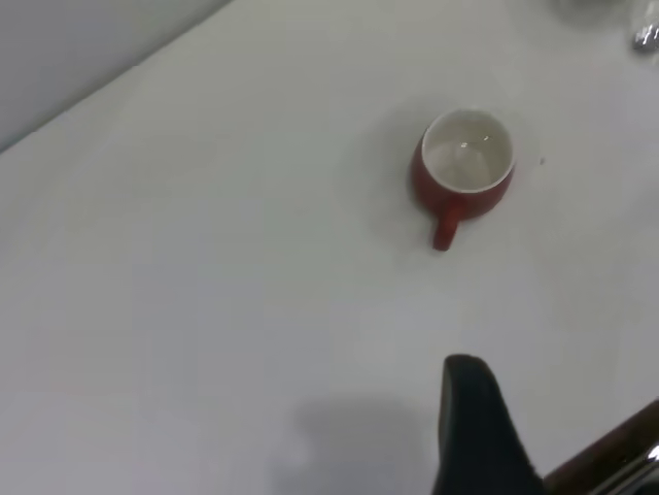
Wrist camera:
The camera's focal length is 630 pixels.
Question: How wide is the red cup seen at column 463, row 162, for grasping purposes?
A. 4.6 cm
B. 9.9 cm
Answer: B.

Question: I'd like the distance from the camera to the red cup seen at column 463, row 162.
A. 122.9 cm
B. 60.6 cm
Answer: B.

